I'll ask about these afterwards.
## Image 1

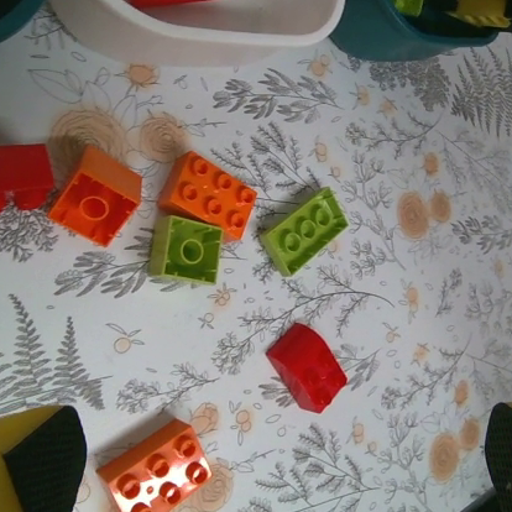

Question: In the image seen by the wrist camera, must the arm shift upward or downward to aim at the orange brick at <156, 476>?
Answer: Down

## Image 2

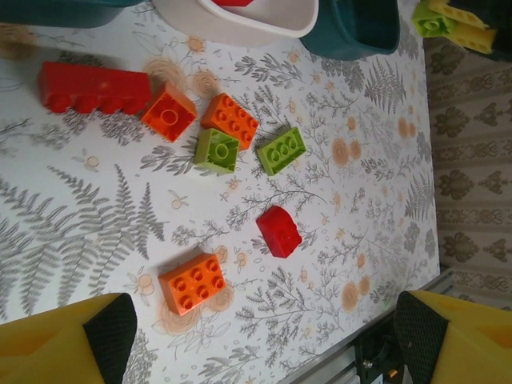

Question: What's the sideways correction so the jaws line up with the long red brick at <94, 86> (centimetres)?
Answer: 10.8 cm left

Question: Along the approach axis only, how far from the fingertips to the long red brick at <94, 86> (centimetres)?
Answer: Roughly 13.9 cm

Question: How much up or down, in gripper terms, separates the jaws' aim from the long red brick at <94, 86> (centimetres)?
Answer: 4.6 cm up

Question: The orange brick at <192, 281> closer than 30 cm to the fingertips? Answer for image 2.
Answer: Yes

